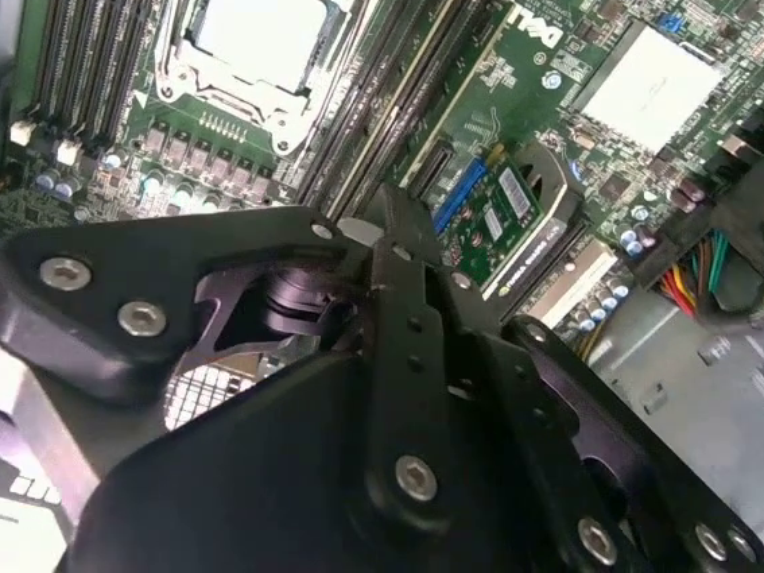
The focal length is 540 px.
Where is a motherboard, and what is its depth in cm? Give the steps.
Location: (547, 80)
Edge pixels: (11, 128), (732, 128)
Span in the image = 732 - 11 = 721 px
True span ~ 32.6 cm
Depth = focal length * true span / span in the image = 540 * 32.6 / 721 = 24.4 cm
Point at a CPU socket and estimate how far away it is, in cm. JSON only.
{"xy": [270, 12], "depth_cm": 21.3}
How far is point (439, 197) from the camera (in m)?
0.268
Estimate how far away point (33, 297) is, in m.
0.066
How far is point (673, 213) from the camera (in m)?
0.272
